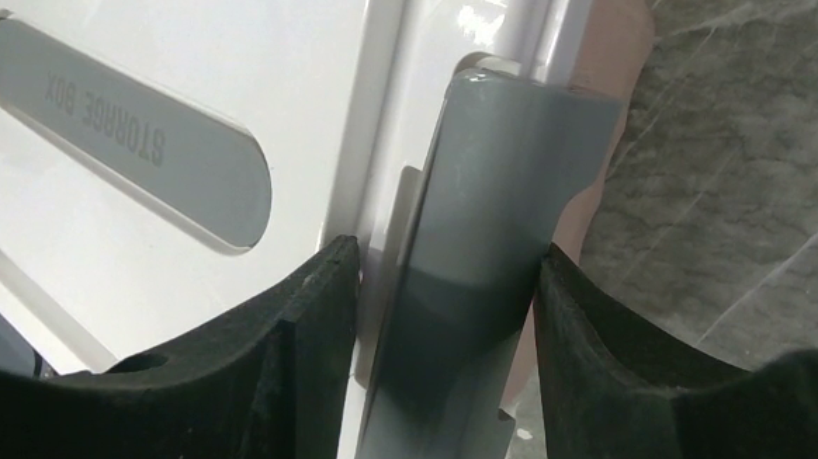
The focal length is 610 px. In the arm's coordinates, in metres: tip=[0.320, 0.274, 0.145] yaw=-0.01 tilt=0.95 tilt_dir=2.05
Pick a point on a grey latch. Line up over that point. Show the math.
Grey latch: at (523, 134)
Spot straight below the gripper: (447, 250)
Error right in the image: about 0.032 m
Error up in the image: about 0.029 m
Image right, in the arm's axes = (cos(yaw), sin(yaw)) = (cos(-0.01), sin(-0.01)) = (1.000, -0.010)
Image up, in the arm's axes = (-sin(yaw), cos(yaw)) = (0.010, 1.000)
Move = error right * image right + error up * image up = 0.032 * (1.000, -0.010) + 0.029 * (0.010, 1.000) = (0.032, 0.029) m
Goal = tip + move = (0.320, 0.274) + (0.032, 0.029) = (0.352, 0.303) m
Length of the move = sqrt(0.032^2 + 0.029^2) = 0.043 m
Already lined up (within 0.02 m)? 0.043 >= 0.02, so no
